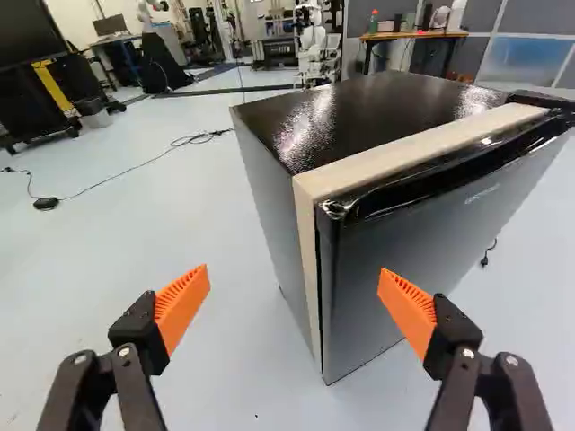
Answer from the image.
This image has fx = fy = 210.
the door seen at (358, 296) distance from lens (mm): 330
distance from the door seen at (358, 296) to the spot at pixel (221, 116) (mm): 3216
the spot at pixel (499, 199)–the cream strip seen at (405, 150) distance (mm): 211
